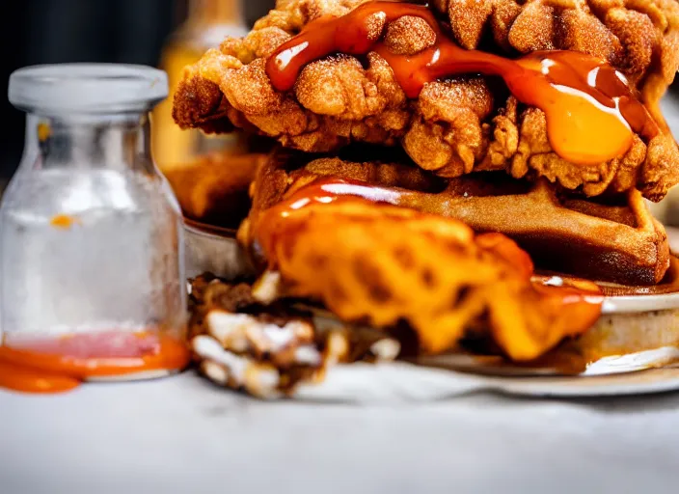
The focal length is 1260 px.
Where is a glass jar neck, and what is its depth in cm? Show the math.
Location: (89, 142)
Edges: (25, 141), (149, 143)
Size in the image = √((149 - 25)² + (143 - 141)²) = 124 px
Actual size ≈ 3.3 cm
Distance = focal length × actual size / size in the image = 1260 × 3.3 / 124 = 33.5 cm
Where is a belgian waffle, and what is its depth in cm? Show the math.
Location: (505, 212)
Edges: (265, 163), (667, 250)
Size in the image = √((667 - 265)² + (250 - 163)²) = 411 px
Actual size ≈ 11.7 cm
Distance = focal length × actual size / size in the image = 1260 × 11.7 / 411 = 35.9 cm
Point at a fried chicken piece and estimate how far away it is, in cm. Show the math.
Location: (418, 275)
Edges: (247, 226), (591, 324)
Size in the image = √((591 - 247)² + (324 - 226)²) = 358 px
Actual size ≈ 9.2 cm
Distance = focal length × actual size / size in the image = 1260 × 9.2 / 358 = 32.4 cm
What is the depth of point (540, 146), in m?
0.349
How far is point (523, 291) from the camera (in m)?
0.326
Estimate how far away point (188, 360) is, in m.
0.343
